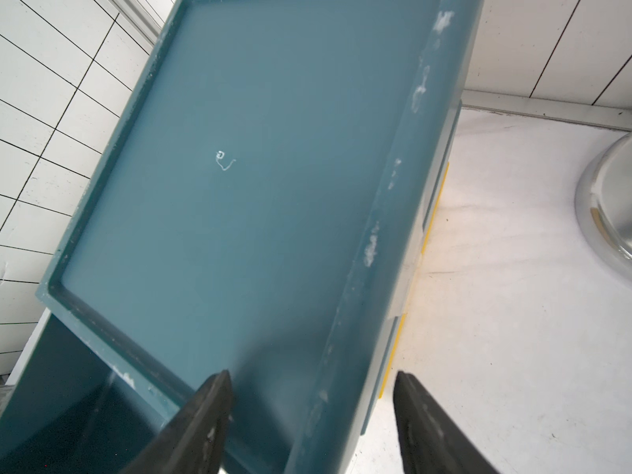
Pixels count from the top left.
> Find which of pixel (3, 418) and pixel (86, 335) lies farther from the camera.
Pixel (3, 418)
> What's the depth to pixel (514, 194)?
Roughly 0.283m
> Tell me the distance from the camera to pixel (301, 24).
Roughly 0.130m
> Which is nearer to the camera, would you say: pixel (165, 200) or pixel (565, 380)?
Pixel (165, 200)
